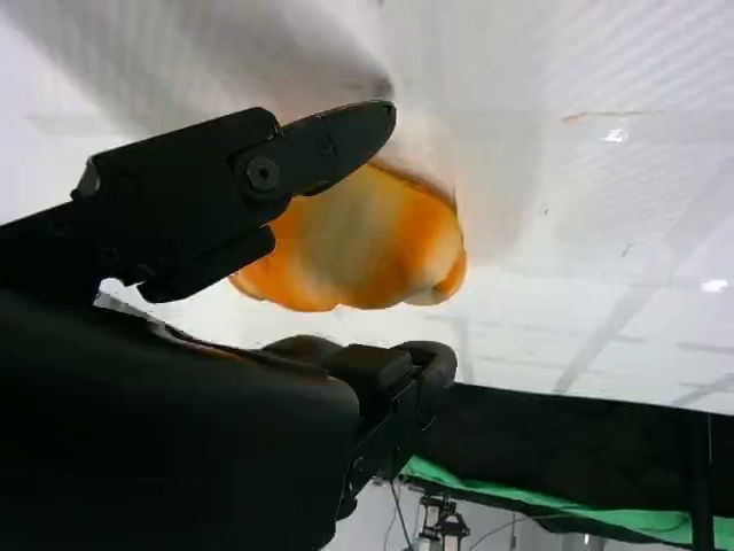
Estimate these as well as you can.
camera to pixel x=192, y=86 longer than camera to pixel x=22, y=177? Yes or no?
no

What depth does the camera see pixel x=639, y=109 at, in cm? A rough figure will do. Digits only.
12

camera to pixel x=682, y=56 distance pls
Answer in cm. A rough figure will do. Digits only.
10

